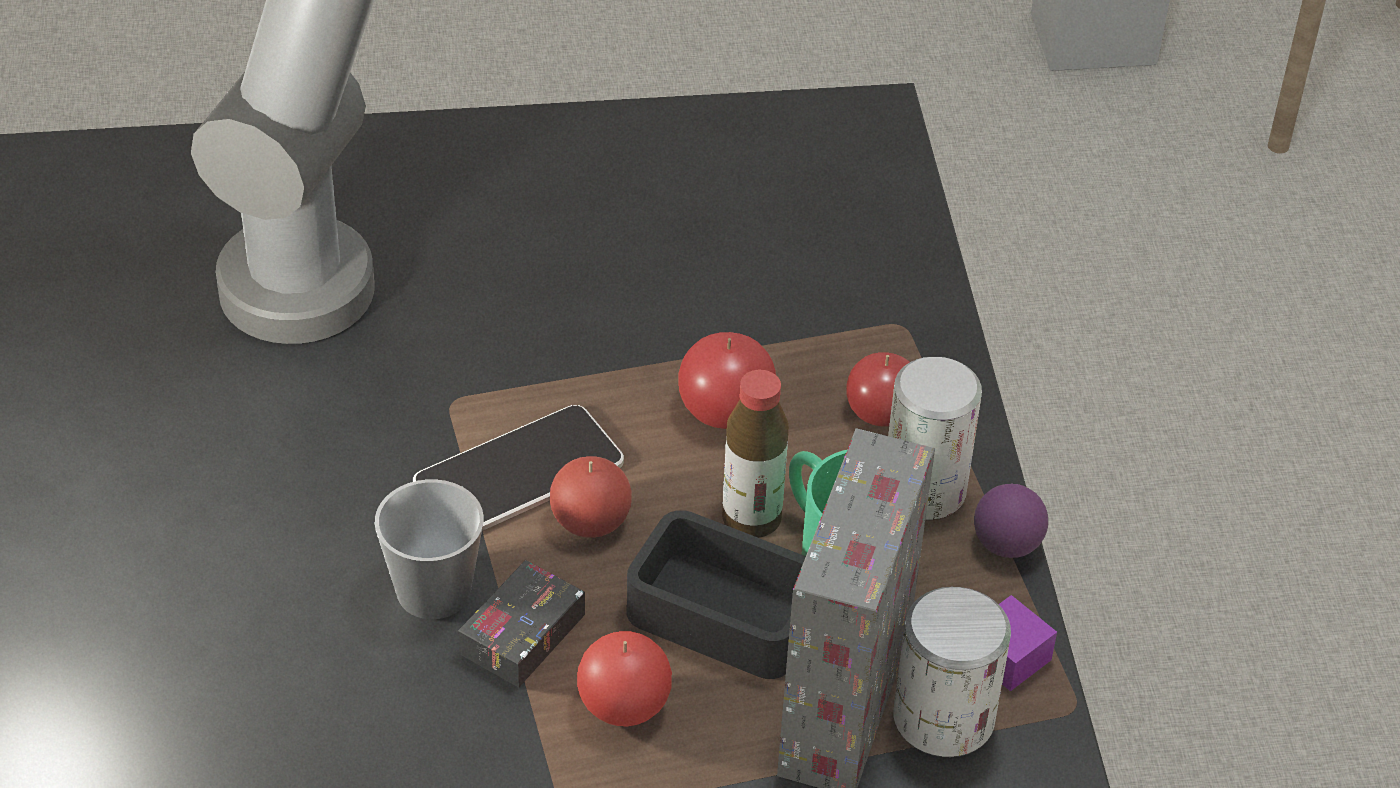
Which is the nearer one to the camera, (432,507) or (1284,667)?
(432,507)

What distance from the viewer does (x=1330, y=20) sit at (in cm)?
365.3

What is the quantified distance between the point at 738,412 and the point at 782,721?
251 millimetres

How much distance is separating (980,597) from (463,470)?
44.3 cm

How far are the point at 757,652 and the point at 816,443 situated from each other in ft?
0.795

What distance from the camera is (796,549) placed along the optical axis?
80.51 inches

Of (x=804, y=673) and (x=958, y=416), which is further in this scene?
(x=958, y=416)

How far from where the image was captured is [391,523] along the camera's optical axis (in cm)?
197.3

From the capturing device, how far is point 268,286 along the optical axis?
2.174 metres

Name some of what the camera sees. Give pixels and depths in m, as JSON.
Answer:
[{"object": "tray", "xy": [715, 592], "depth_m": 2.009}, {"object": "can", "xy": [939, 422], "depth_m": 1.984}]

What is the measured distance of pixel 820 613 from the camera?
5.756 feet

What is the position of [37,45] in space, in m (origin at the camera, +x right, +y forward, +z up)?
(-0.880, 3.533, 0.463)

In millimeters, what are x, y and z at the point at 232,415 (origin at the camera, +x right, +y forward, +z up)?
(-374, 2126, -17)

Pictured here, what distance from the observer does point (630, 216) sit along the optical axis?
2.303m

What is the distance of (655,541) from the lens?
1.987 meters

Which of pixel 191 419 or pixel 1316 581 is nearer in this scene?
pixel 191 419

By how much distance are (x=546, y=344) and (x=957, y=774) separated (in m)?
0.527

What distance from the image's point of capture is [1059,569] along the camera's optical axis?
9.684 ft
